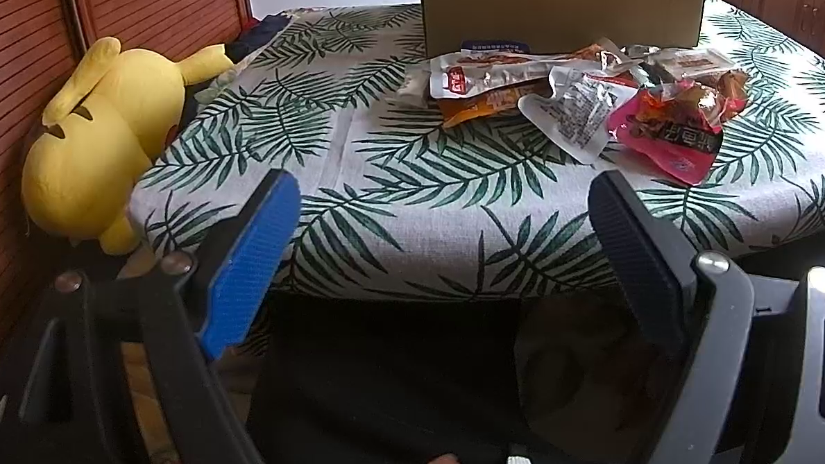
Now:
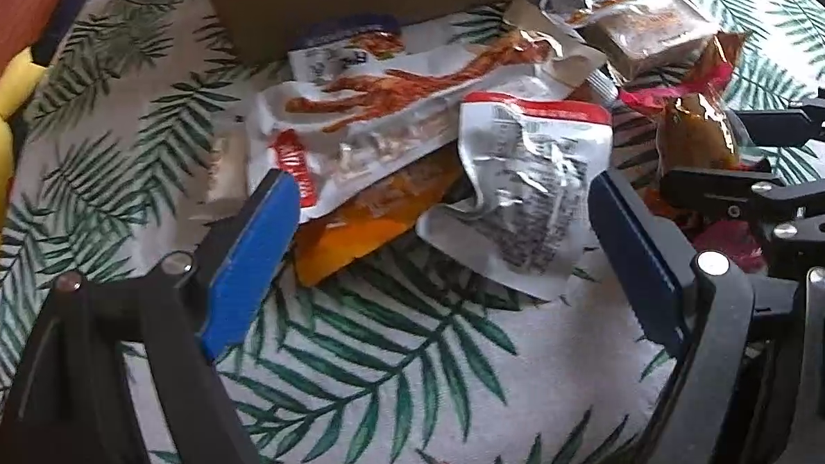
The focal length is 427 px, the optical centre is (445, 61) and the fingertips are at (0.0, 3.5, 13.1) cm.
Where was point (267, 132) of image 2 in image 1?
[444, 68]
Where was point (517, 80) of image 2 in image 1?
[589, 68]
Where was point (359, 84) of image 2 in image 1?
[501, 57]
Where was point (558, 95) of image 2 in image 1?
[611, 75]
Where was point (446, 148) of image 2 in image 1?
[541, 79]
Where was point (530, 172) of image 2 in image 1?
[583, 88]
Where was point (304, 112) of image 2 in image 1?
[467, 62]
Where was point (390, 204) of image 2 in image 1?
[505, 104]
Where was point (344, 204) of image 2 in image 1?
[480, 95]
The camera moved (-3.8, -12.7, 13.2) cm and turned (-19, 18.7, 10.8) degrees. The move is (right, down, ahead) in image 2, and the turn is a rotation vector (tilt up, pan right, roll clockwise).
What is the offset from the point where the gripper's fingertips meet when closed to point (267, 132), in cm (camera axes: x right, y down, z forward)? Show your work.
Match in image 1: (444, 68)
Lens distortion: small
Corrected for the turn = (444, 68) rotated by (19, -18.7, -10.8) degrees = (282, -68)
Parallax in y = -68 - 132 = -200 px
Pixels from centre = -68 - 61 = -129 px
Depth = (focal length * move down - pixels from centre * move ahead) / parallax = (427 * (-12.7) - (-129) * 13.2) / (-200) = (-5422.9 - (-1702.8)) / (-200) = -3720.1 / (-200) = 18.6 cm
Right of the camera ≈ -8.4 cm
Down from the camera ≈ 3.3 cm
From the fingertips = (right, down, depth) - fingertips = (-8.4, 3.3, 18.6) - (0.0, 3.5, 13.1) = (-8.4, -0.2, 5.5) cm
Would closing now pinch that exact spot? no
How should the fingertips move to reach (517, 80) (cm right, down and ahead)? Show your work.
Match in image 1: (589, 68)
Lens distortion: small
Corrected for the turn = (589, 68) rotated by (19, -18.7, -10.8) degrees = (433, -90)
Parallax in y = -90 - 80 = -170 px
Pixels from centre = -90 - 61 = -151 px
Depth = (focal length * move down - pixels from centre * move ahead) / parallax = (427 * (-12.7) - (-151) * 13.2) / (-170) = (-5422.9 - (-1993.2)) / (-170) = -3429.7 / (-170) = 20.2 cm
Right of the camera = (x - centre x) * depth / focal length = (517 - 445) * 20.2 / 427 = 3.4 cm
Down from the camera = (y - centre y) * depth / focal length = (80 - 61) * 20.2 / 427 = 0.9 cm
From the fingertips = (right, down, depth) - fingertips = (3.4, 0.9, 20.2) - (0.0, 3.5, 13.1) = (3.4, -2.6, 7.1) cm
Would closing now pinch that exact spot? no
